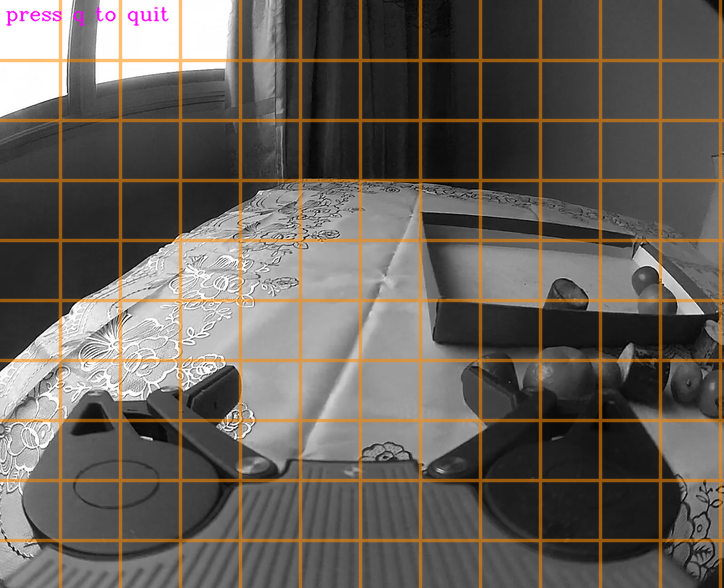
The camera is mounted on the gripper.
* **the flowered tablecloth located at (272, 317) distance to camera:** 25 centimeters
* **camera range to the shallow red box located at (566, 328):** 20 centimeters
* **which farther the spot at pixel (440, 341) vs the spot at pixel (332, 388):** The spot at pixel (440, 341)
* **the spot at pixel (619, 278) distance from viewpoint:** 30 centimeters
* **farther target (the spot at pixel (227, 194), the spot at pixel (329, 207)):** The spot at pixel (227, 194)
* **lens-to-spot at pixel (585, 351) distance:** 20 centimeters
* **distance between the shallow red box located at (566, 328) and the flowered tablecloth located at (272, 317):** 22 centimeters
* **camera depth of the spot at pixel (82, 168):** 52 centimeters
